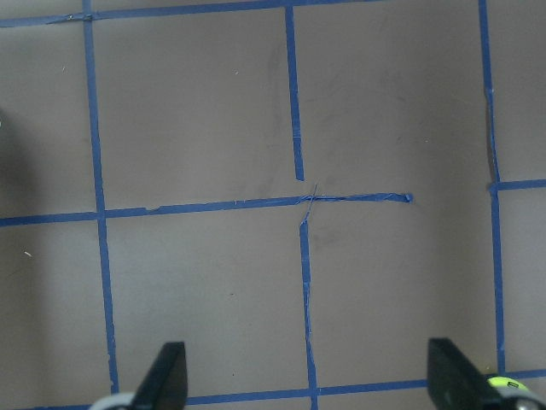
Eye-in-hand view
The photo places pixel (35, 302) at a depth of 49 cm.
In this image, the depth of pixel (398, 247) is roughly 49 cm.
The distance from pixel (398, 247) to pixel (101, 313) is 38 cm.
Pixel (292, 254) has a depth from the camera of 49 cm.
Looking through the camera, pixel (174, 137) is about 48 cm away.
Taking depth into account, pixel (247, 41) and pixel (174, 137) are 15 cm apart.
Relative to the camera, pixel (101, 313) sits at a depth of 49 cm.
